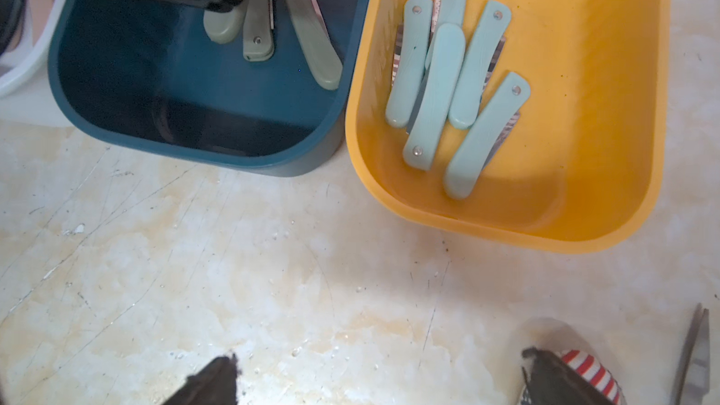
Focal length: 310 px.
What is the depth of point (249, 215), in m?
0.220
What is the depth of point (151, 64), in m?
0.223
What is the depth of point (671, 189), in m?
0.225
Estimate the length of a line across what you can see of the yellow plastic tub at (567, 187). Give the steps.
Physical size: about 17.0 cm
Edges: (352, 85), (666, 95)
Size in the image = sqrt((666 - 352)^2 + (95 - 85)^2) = 314 px
